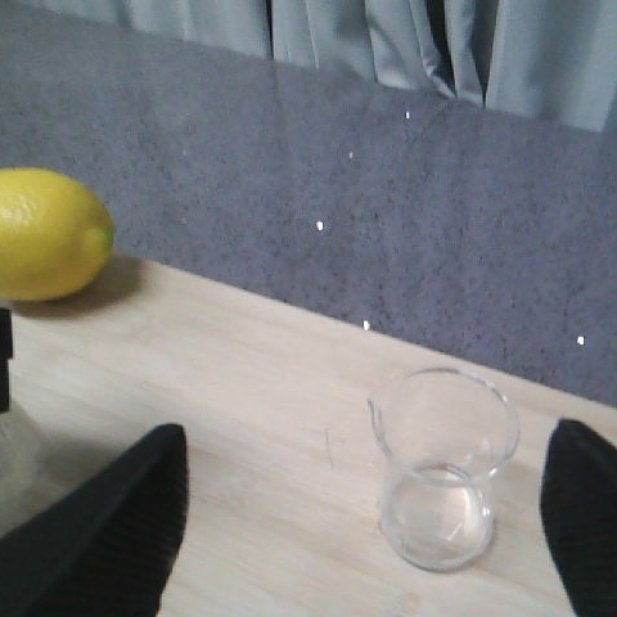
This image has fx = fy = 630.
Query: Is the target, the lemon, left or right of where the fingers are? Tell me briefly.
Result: Left for the lemon.
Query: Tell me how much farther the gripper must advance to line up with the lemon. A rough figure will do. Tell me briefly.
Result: Around 0.19 m forward.
